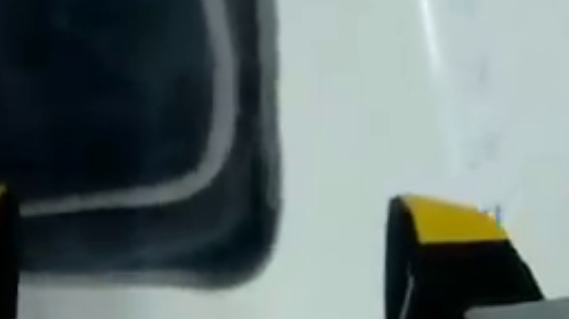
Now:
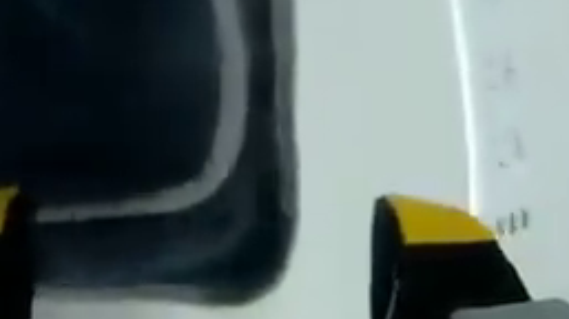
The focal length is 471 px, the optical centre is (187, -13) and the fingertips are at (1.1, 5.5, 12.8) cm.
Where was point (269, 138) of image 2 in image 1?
[257, 136]
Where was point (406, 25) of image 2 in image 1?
[383, 34]
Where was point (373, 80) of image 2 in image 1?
[352, 85]
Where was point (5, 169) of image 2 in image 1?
[13, 165]
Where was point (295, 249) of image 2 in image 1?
[280, 235]
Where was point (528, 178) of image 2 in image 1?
[502, 177]
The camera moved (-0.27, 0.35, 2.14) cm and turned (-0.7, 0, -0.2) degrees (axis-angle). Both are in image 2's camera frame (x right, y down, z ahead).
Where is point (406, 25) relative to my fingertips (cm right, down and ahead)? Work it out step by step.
Same point in image 1: (383, 34)
Lens distortion: too large to triangulate
Depth ≈ 20.3 cm
Right of the camera ≈ 10.2 cm
Down from the camera ≈ 1.8 cm
Offset = (right, down, depth) - fingertips = (10.2, 1.8, 20.3) - (1.1, 5.5, 12.8) = (9.1, -3.7, 7.5) cm
Between the fingers? no
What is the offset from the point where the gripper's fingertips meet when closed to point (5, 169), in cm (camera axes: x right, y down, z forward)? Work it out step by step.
Same point in image 1: (13, 165)
Lens distortion: too large to triangulate
Depth ≈ 14.1 cm
Right of the camera ≈ -6.1 cm
Down from the camera ≈ 6.1 cm
Offset = (right, down, depth) - fingertips = (-6.1, 6.1, 14.1) - (1.1, 5.5, 12.8) = (-7.2, 0.6, 1.3) cm
Between the fingers? no
